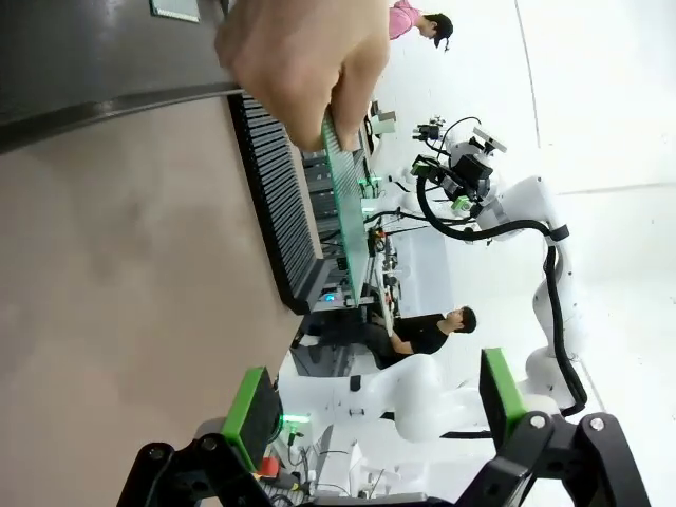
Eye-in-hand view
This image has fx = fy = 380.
pixel <340, 414> z distance from camera	32.3 inches
pixel <251, 266> camera range	22.6 inches
pixel <644, 371> distance from lens	115.2 inches
sensor-to-pixel <62, 53> distance	8.9 inches
pixel <644, 371> / pixel <607, 77> distance	124.7 inches
